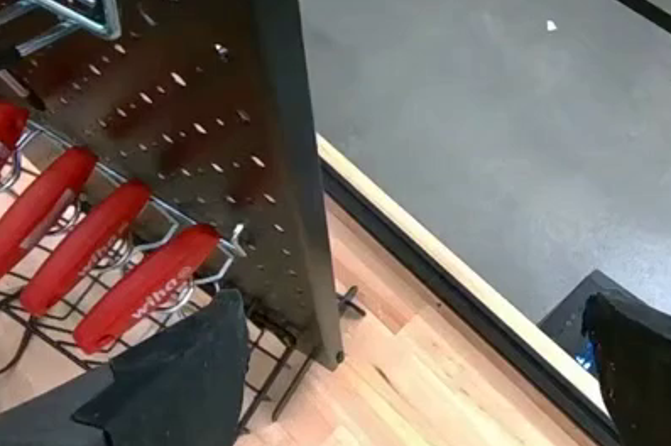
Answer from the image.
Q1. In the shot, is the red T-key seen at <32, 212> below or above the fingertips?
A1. above

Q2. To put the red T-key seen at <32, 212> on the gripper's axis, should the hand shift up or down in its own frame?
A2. down

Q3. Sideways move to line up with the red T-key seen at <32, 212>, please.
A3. 16.7 centimeters left

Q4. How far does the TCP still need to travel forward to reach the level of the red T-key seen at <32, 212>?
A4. 14.1 centimeters

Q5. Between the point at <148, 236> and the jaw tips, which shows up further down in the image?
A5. the jaw tips

